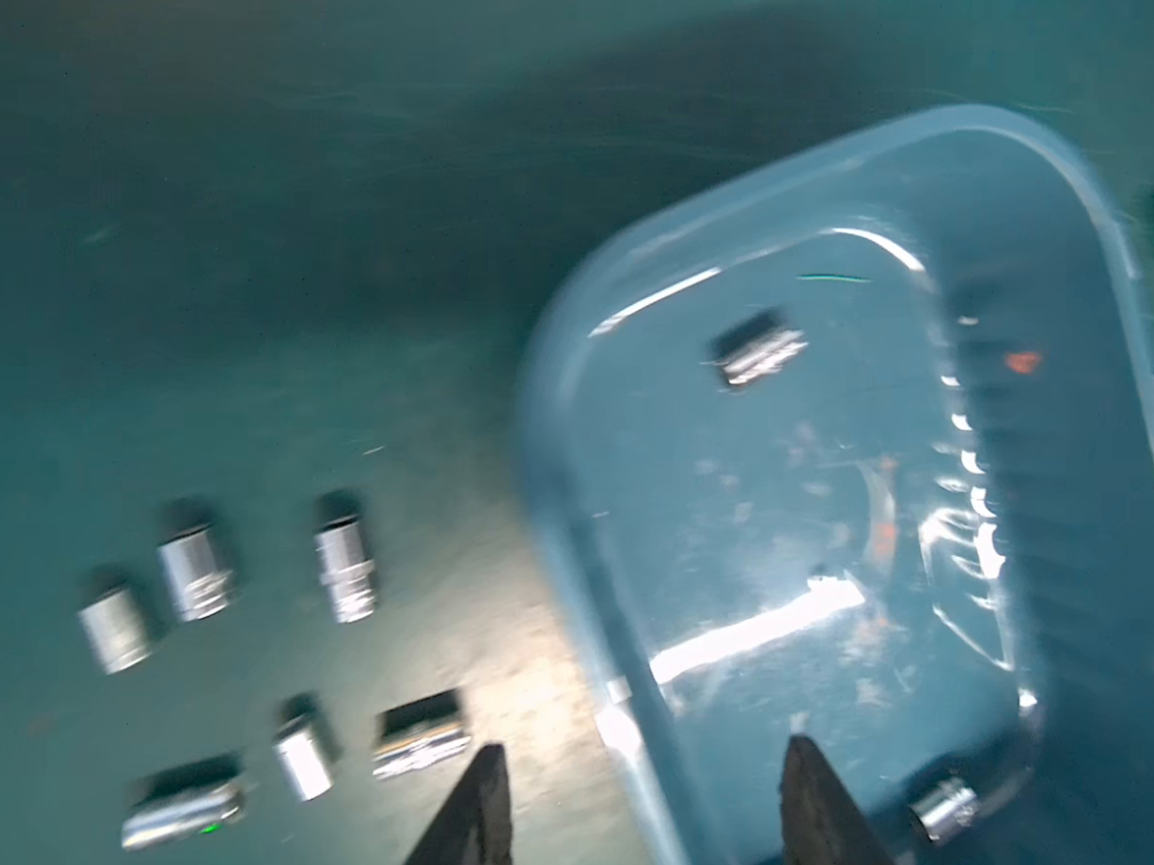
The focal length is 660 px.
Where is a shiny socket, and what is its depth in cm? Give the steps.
Position in the image: (188, 554)
Endpoints: (184, 532), (211, 615)
Span in the image = sqrt((211 - 184)^2 + (615 - 532)^2) = 87 px
Actual span ≈ 2.2 cm
Distance = focal length * actual span / span in the image = 660 * 2.2 / 87 = 16.7 cm
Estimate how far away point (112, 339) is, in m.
0.174
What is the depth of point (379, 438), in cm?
19.1
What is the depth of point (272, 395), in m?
0.184
